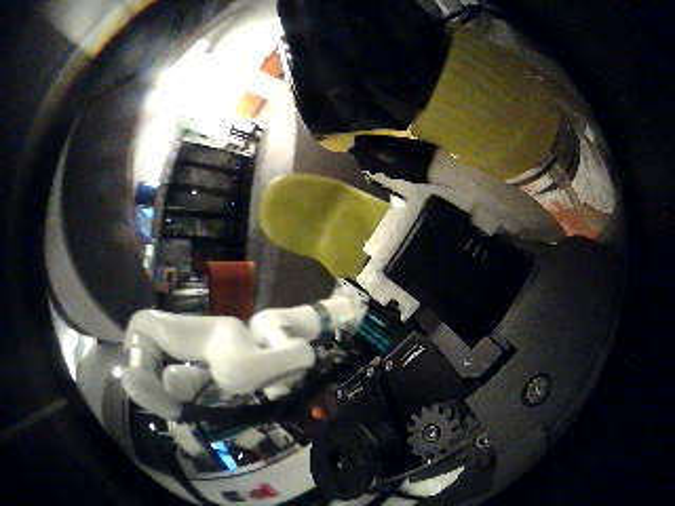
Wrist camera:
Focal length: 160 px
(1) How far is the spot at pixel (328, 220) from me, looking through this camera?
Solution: 924 millimetres
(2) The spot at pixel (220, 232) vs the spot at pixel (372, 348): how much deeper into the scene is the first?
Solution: 2220 millimetres
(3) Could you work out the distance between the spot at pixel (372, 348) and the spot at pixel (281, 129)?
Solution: 3622 millimetres
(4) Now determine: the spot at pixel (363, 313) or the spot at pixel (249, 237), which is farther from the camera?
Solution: the spot at pixel (249, 237)
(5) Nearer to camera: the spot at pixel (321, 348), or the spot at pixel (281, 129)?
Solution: the spot at pixel (321, 348)
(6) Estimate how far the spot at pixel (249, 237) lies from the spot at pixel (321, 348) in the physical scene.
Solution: 3086 millimetres
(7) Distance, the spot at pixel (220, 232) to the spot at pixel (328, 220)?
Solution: 2847 millimetres
